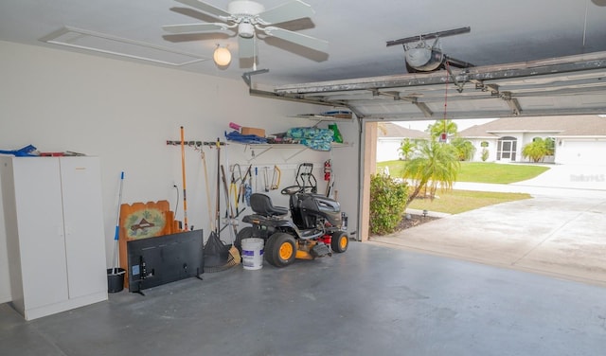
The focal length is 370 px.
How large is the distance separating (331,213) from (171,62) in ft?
10.0

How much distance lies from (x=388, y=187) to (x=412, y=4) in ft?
17.7

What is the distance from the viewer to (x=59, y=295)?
3713 millimetres

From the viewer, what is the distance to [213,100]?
5.43 m

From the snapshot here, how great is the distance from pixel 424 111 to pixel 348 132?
4.88 feet

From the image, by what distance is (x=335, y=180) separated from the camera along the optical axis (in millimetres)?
7199

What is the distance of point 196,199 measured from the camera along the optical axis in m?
5.33

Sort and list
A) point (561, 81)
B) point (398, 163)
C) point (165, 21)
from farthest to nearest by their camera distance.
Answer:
1. point (398, 163)
2. point (561, 81)
3. point (165, 21)

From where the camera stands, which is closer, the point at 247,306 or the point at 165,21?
the point at 165,21

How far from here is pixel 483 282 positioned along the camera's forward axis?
15.2ft

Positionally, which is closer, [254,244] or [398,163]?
[254,244]

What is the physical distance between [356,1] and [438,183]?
7900mm

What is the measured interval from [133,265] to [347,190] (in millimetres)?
4037

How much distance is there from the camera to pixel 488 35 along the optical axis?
3314 millimetres

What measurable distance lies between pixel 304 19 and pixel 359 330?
267 centimetres

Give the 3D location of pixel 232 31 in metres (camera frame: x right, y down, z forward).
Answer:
(-0.55, -1.13, 2.90)

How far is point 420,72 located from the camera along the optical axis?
12.3 ft

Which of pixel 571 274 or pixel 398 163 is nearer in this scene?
pixel 571 274

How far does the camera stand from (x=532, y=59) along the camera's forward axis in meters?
4.21

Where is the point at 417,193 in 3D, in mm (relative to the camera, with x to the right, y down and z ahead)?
(3031, 415, 9945)

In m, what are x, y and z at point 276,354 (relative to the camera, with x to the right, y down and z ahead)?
(-0.21, 1.39, 2.96)

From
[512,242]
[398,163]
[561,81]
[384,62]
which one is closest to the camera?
[561,81]

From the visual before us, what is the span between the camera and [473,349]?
3043mm
